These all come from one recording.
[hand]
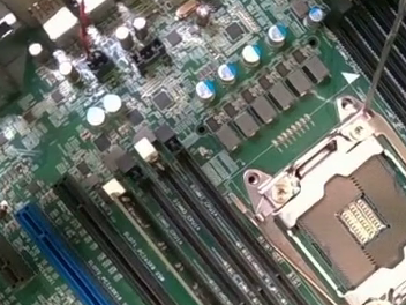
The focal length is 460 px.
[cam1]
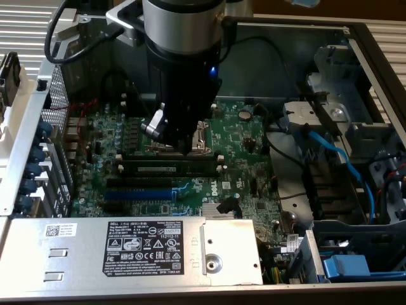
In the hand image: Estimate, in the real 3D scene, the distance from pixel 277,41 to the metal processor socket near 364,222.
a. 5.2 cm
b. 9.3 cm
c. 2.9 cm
b.

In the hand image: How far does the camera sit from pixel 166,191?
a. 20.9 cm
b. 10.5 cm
a.

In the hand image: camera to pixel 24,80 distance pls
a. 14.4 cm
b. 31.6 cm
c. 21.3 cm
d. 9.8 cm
c.

